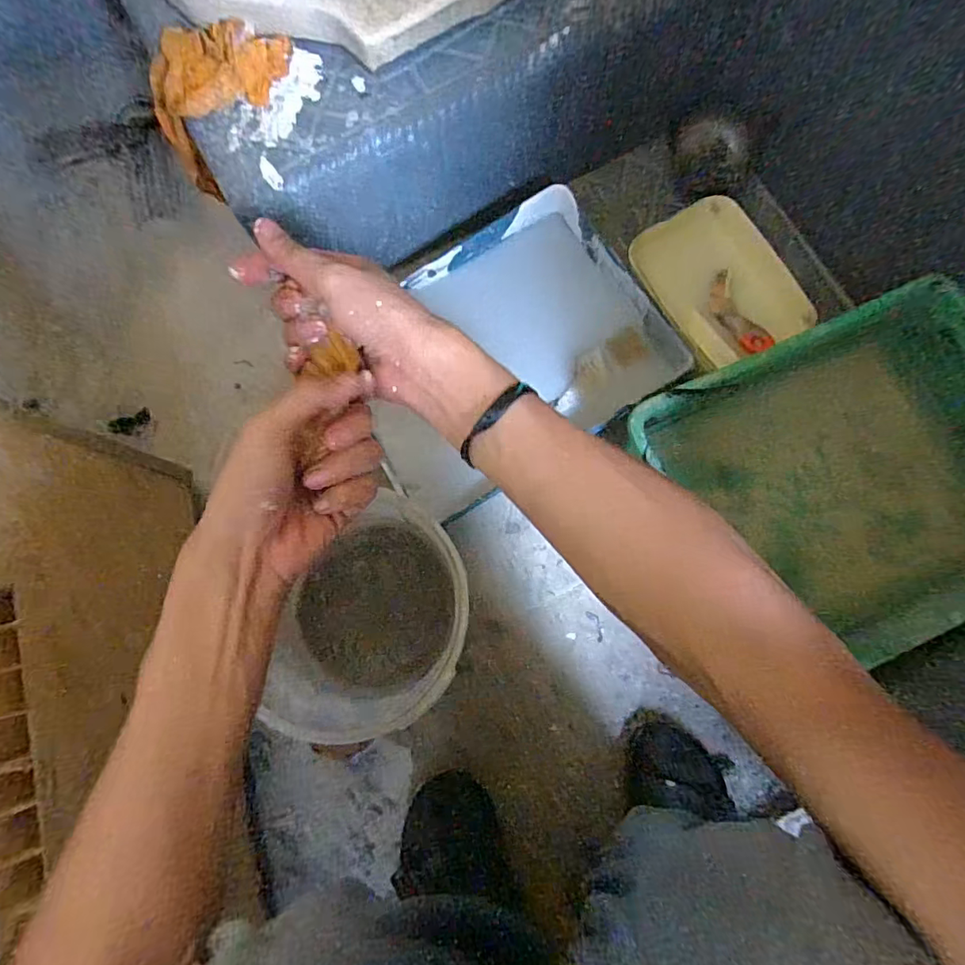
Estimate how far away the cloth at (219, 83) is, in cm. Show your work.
Edge pixels: (286, 36), (206, 194)
Actual size across the view ≈ 18.6 cm
Size in pixels = √((286 − 206)² + (194 − 36)²) = 177 px
Focal length ≈ 520 px
Distance = focal length × actual size ÷ size in pixels = 520 × 18.6 ÷ 177 = 54.6 cm
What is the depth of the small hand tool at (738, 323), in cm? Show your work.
Edge pixels: (714, 276), (767, 350)
Actual size across the view ≈ 10.3 cm
Size in pixels = √((767 − 714)² + (350 − 276)²) = 91 px
Distance = focal length × actual size ÷ size in pixels = 520 × 10.3 ÷ 91 = 58.9 cm
